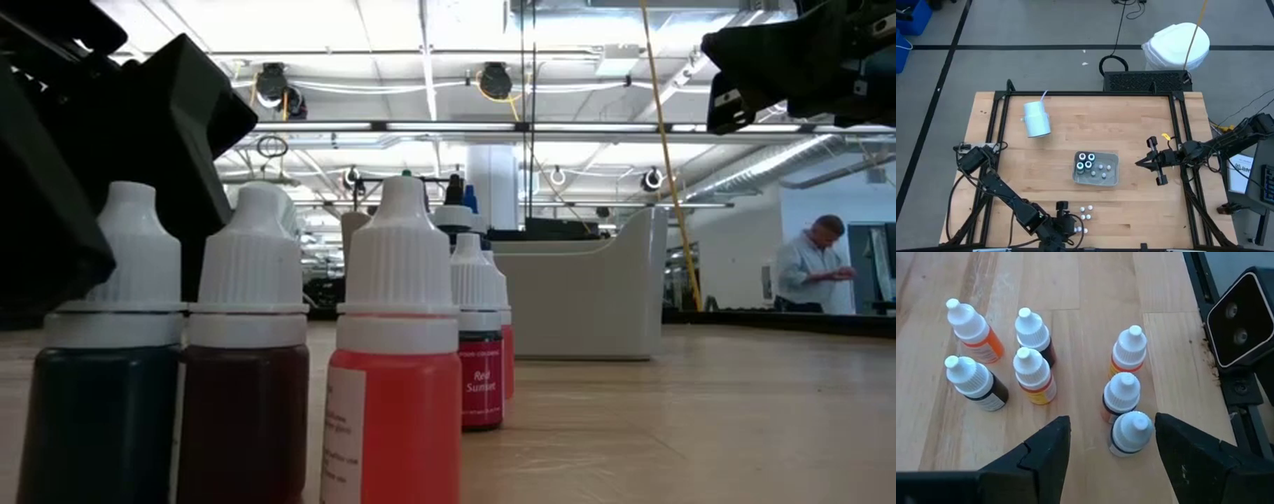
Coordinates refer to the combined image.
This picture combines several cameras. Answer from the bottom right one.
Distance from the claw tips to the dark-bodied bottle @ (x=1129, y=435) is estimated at 13 millimetres.
